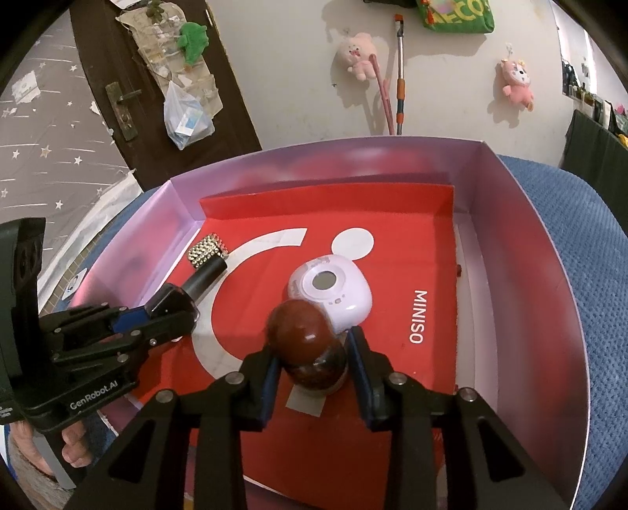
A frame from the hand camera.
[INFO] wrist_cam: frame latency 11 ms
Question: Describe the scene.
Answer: A black gripper holds a shiny brown rounded object over a pink box lined with a red sheet, with a small pale pink device just behind it. A second black gripper, held by a person's hand, reaches in from the left near a dark object with a sparkly end. The box sits on blue fabric, with a pale wall and small pink plush charms behind it.

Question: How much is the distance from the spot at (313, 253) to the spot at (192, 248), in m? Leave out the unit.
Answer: 0.106

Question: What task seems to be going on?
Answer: Small items are being put into or taken out of a pink box with two grippers.

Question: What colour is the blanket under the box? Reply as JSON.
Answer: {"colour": "blue"}

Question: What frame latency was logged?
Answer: The logged frame latency was 11 ms.

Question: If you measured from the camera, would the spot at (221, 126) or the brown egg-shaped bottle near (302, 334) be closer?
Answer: brown egg-shaped bottle near (302, 334)

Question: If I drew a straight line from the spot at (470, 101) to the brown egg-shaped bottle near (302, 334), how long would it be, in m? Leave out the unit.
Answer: 1.282

